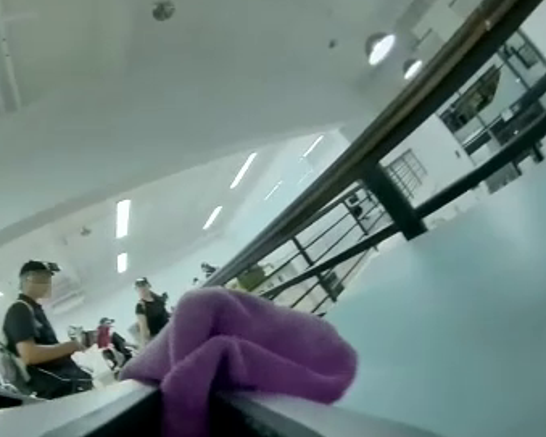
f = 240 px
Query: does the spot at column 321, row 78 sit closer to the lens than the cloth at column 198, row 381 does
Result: nope
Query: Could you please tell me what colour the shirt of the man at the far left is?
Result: Black
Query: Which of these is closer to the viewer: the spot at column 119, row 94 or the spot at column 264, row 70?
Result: spot at column 119, row 94
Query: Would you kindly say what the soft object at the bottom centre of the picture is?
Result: A purple cloth
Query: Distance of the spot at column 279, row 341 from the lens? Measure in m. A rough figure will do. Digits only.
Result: 0.1
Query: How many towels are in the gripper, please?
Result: One
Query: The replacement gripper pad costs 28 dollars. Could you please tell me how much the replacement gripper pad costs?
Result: 28 dollars
